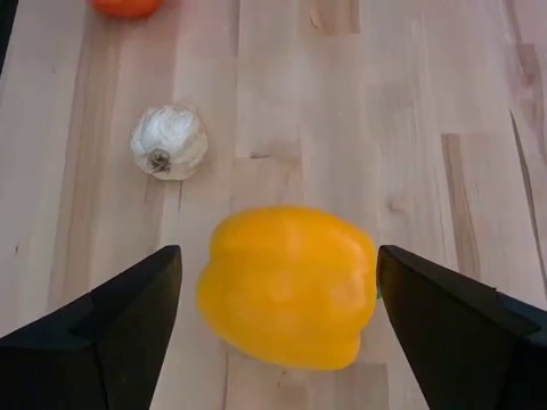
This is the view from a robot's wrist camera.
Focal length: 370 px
Measured from the camera, point (x=413, y=97) is 24.7 centimetres away.
Between point (x=50, y=133) and point (x=296, y=254), the lens is nearest to point (x=296, y=254).
Point (x=50, y=186) is at a depth of 24.6 centimetres.
